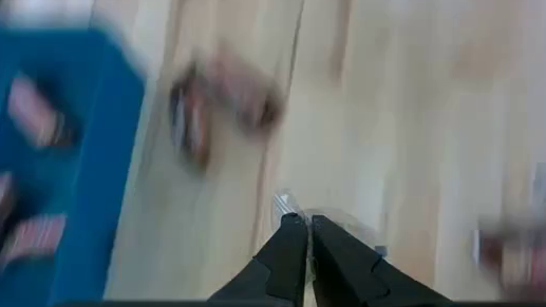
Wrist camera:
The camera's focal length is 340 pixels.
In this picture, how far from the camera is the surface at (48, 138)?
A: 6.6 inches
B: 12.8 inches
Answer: B: 12.8 inches
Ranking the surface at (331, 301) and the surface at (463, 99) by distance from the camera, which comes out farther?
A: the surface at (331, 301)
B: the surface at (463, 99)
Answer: B: the surface at (463, 99)
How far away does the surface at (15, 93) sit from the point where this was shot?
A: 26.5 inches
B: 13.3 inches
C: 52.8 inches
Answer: B: 13.3 inches
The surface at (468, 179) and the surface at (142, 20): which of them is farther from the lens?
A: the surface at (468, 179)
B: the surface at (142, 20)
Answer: B: the surface at (142, 20)
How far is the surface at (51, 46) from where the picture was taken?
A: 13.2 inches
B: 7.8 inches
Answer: A: 13.2 inches
